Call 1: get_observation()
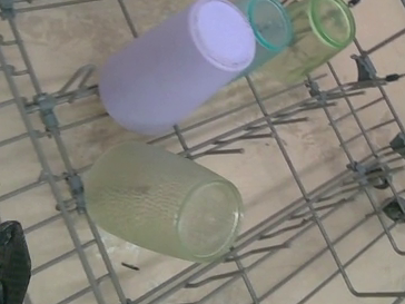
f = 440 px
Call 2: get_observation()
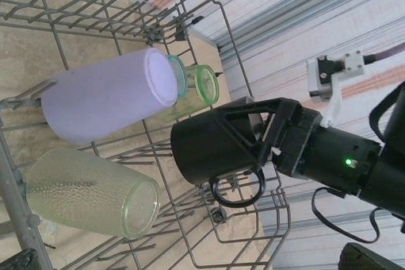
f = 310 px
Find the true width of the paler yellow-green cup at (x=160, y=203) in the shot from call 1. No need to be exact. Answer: 69 mm
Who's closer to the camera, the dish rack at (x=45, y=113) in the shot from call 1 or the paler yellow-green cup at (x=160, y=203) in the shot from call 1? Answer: the paler yellow-green cup
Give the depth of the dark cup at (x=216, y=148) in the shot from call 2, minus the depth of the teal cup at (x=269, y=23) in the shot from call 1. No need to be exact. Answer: -65 mm
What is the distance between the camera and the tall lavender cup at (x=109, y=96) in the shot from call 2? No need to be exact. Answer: 300 mm
